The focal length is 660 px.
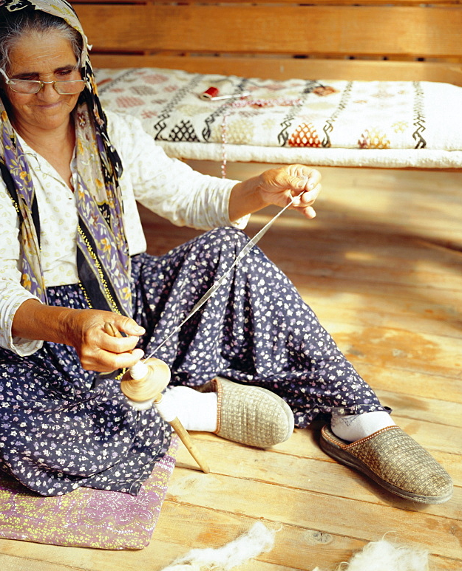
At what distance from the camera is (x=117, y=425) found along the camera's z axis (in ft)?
4.96

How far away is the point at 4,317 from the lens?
4.08 ft

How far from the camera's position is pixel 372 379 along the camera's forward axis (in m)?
1.91

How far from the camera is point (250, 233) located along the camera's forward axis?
2803mm

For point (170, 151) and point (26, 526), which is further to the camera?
point (170, 151)

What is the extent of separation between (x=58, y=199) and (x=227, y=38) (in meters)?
1.57

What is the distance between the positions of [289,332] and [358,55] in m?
1.61

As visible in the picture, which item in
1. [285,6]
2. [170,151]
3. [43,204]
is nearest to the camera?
[43,204]

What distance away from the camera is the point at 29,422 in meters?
1.33

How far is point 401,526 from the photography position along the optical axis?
141 cm

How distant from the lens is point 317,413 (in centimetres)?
169

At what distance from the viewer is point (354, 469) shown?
61.7 inches

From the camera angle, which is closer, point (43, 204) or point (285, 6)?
point (43, 204)

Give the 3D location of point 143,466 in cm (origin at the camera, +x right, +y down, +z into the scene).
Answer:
(-20, 41, 153)

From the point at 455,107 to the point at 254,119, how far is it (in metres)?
0.66

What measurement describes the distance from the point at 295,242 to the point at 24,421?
1.65 m

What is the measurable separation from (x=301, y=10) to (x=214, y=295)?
1.64 meters

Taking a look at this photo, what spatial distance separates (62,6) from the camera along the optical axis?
1.38 meters

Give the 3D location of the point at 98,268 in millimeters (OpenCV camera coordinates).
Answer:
(-310, -40, 1545)

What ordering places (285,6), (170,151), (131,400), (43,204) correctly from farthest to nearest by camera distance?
(285,6) → (170,151) → (43,204) → (131,400)

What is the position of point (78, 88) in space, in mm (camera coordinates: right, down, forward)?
(-329, -426, 1409)

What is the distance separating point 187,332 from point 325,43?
1608 millimetres

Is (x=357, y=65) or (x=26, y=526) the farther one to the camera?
(x=357, y=65)
